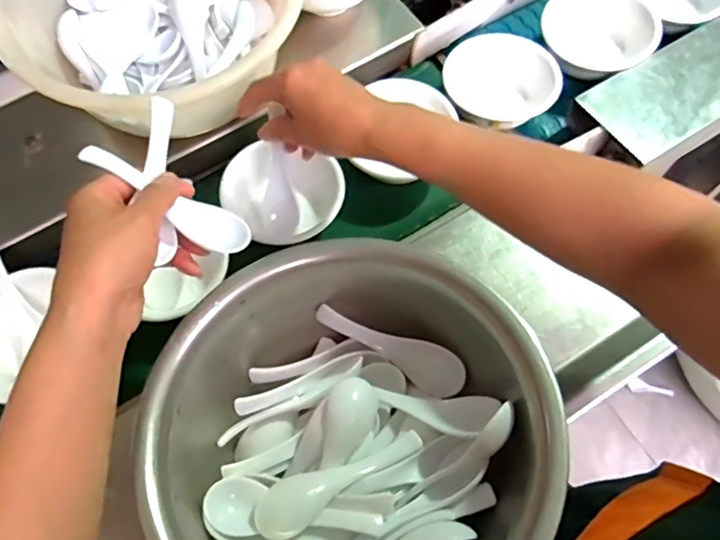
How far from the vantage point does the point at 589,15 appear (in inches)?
23.82

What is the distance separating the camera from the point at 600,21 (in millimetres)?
605

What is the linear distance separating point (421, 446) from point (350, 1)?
1.518 feet

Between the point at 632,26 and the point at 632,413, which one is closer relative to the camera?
the point at 632,26

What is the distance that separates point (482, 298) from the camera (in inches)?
13.78

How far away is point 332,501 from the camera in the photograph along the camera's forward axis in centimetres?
33.2

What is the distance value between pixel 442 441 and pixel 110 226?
0.248 meters

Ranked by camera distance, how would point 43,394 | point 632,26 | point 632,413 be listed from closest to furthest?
point 43,394
point 632,26
point 632,413

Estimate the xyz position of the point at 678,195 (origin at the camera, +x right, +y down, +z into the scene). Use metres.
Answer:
(0.180, -0.041, 0.314)

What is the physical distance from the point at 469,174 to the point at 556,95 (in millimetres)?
253

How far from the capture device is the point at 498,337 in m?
0.345

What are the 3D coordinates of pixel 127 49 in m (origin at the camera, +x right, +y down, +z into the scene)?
(-0.218, -0.205, 0.516)

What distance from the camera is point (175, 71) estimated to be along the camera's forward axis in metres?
0.511

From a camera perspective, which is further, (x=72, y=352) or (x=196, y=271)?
(x=196, y=271)

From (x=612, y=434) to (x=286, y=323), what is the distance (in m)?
1.166

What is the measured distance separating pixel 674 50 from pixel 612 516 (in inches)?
19.21

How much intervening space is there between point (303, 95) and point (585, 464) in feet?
4.137

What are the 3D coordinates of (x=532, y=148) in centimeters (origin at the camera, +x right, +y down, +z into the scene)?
(11.0, -7.6, 35.3)

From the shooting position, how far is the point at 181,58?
1.703 feet

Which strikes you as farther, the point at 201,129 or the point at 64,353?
the point at 201,129

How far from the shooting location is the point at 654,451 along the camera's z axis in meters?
1.238

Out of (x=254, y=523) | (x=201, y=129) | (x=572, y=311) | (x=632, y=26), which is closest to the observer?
(x=254, y=523)

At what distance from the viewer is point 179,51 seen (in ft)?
1.691
